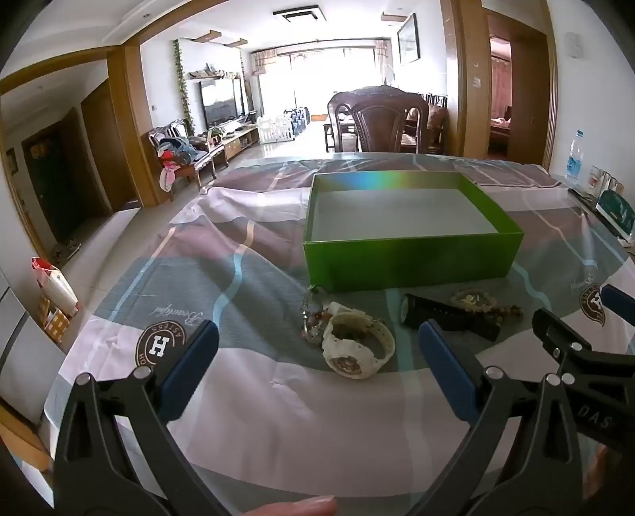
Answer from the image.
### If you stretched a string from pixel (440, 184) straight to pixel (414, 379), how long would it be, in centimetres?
34.7 cm

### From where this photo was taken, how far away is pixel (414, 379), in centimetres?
18.9 cm

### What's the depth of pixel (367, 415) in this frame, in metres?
0.169 m

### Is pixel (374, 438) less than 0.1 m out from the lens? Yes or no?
no

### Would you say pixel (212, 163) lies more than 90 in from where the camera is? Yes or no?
yes

